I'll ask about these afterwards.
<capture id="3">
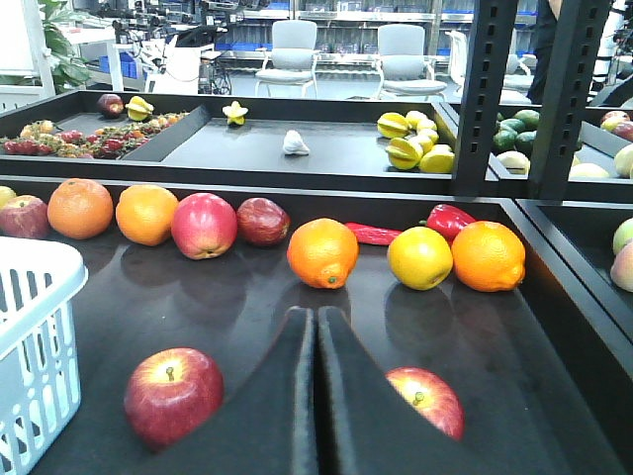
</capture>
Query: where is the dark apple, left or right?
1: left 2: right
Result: 1
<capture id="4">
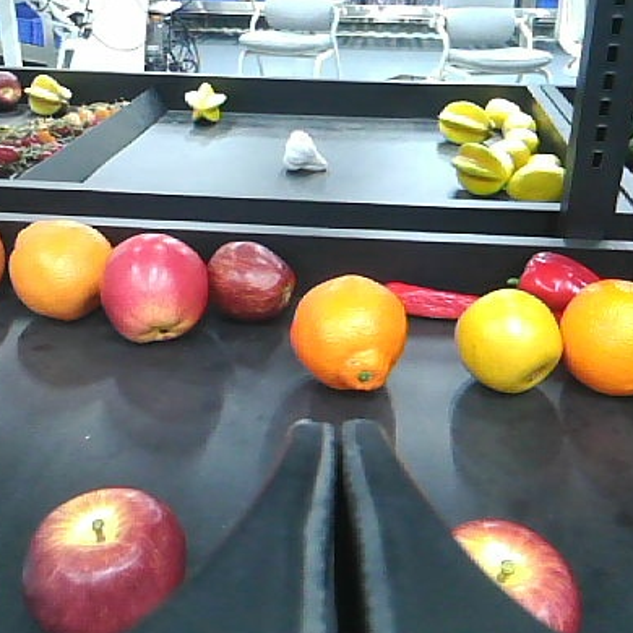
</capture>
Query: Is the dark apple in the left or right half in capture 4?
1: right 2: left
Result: 2
